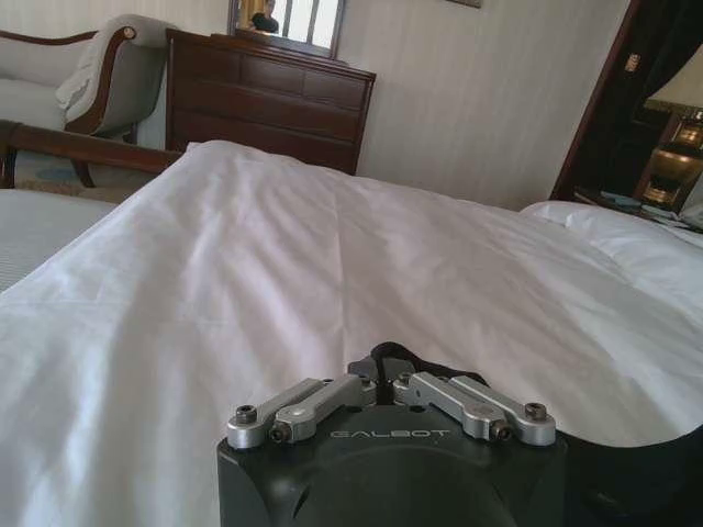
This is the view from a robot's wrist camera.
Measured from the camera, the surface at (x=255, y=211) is 0.77m away.
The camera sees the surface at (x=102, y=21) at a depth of 2.68m.
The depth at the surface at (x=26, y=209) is 1.01m.
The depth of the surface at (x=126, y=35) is 2.08m.
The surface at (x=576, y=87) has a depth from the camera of 3.04m.
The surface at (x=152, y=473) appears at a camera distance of 0.30m.
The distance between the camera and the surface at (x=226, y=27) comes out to 2.72m.
